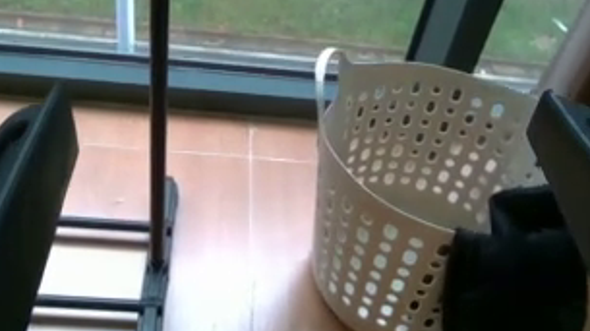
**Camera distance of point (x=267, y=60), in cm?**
141.8 centimetres

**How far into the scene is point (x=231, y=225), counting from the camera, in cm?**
116.2 centimetres

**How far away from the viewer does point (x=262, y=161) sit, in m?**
1.313 metres

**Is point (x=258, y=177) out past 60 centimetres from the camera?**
Yes

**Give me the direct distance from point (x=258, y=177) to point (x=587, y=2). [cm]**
68.0 centimetres

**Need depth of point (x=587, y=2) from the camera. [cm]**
110.8 centimetres

